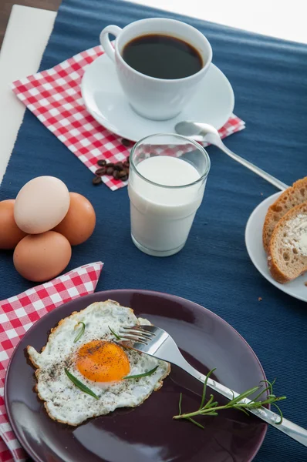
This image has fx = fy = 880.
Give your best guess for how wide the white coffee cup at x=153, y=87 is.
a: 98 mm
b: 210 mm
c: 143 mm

a

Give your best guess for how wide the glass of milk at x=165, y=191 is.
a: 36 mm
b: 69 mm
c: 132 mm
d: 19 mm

b

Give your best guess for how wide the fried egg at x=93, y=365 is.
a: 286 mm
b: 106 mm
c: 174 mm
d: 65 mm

b

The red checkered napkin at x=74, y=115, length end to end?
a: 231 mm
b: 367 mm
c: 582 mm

a

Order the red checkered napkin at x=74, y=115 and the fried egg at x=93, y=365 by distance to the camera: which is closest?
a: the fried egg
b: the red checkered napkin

a

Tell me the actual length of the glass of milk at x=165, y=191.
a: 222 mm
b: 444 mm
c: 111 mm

c

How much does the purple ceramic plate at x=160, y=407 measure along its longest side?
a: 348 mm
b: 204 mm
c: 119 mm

b

